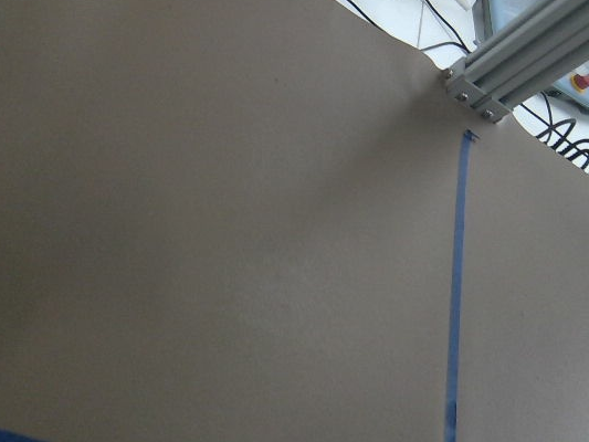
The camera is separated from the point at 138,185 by 0.283 metres.
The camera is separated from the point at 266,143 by 0.343 metres.
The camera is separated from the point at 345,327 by 0.325 metres.
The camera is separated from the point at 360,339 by 0.328 metres.
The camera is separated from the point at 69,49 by 0.289 metres.
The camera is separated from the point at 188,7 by 0.346 metres.
